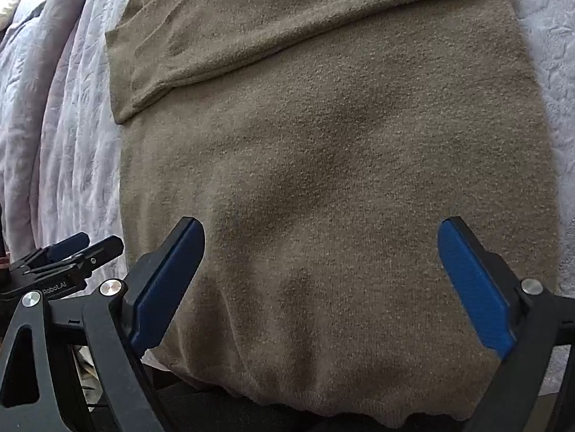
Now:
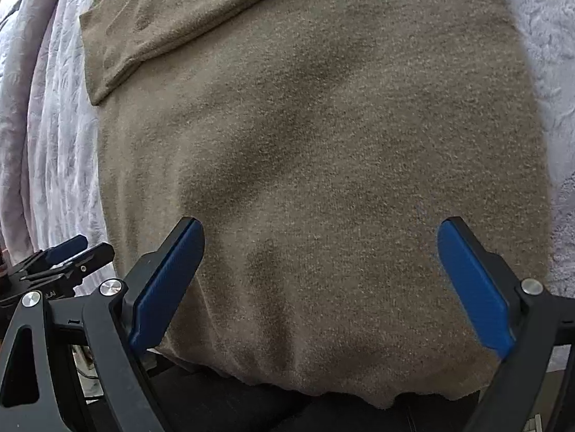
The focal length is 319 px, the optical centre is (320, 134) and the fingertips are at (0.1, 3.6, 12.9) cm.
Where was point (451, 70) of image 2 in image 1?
[479, 121]
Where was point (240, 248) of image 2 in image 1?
[272, 275]
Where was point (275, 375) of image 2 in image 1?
[294, 396]
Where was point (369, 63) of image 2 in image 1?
[405, 110]
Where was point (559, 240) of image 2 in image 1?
[566, 271]
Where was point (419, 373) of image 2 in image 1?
[437, 391]
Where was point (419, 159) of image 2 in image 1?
[448, 199]
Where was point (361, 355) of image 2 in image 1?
[384, 375]
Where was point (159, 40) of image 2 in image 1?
[194, 69]
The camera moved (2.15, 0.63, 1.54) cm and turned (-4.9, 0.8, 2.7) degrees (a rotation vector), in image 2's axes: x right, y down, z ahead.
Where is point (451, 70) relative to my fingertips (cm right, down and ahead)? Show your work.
In image 1: (479, 121)
Lens distortion: too large to triangulate
Depth ≈ 15.3 cm
Right of the camera ≈ 6.8 cm
Down from the camera ≈ -3.3 cm
Offset = (right, down, depth) − fingertips = (6.8, -3.3, 15.3) − (0.1, 3.6, 12.9) = (6.7, -6.9, 2.4) cm
Would the fingertips close on that exact spot? no
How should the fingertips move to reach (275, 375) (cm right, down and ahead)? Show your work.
In image 1: (294, 396)
Lens distortion: too large to triangulate
Depth ≈ 18.8 cm
Right of the camera ≈ -3.4 cm
Down from the camera ≈ 18.2 cm
Offset = (right, down, depth) − fingertips = (-3.4, 18.2, 18.8) − (0.1, 3.6, 12.9) = (-3.5, 14.6, 5.9) cm
Would the fingertips close on that exact spot? no
